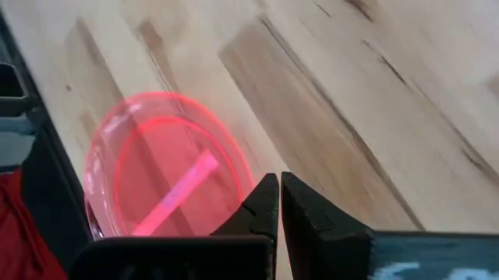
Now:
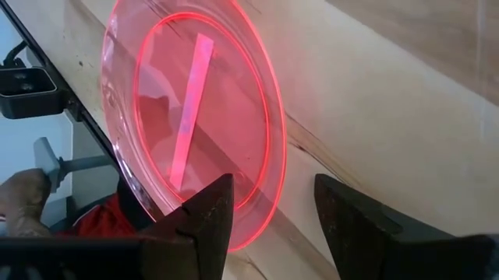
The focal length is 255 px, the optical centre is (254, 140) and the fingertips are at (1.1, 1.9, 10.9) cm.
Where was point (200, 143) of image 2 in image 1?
[176, 221]
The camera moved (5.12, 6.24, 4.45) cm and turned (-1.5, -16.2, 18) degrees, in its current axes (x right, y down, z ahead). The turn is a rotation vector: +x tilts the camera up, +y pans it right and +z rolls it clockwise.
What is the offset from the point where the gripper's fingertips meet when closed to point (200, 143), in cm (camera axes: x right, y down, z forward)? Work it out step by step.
In image 1: (176, 221)
Lens distortion: small
Without the rotation = (176, 221) rotated by (1.5, 16.2, -18) degrees = (276, 220)
Disparity in y = 220 - 143 = 77 px
Pixels from centre = 220 - 140 = 80 px
Depth = (focal length * move down - pixels from centre * move ahead) / disparity = (255 * 6.24 - 80 * 4.45) / 77 = (1591.2 - 356) / 77 = 1235.2 / 77 = 16.0 cm
Right of the camera = (x - centre x) * depth / focal length = (200 - 254) * 16.0 / 255 = -3.4 cm
Down from the camera = (y - centre y) * depth / focal length = (143 - 140) * 16.0 / 255 = 0.2 cm
From the fingertips = (right, down, depth) - fingertips = (-3.4, 0.2, 16.0) - (1.1, 1.9, 10.9) = (-4.5, -1.7, 5.1) cm
Is that point where the fingertips would close? no
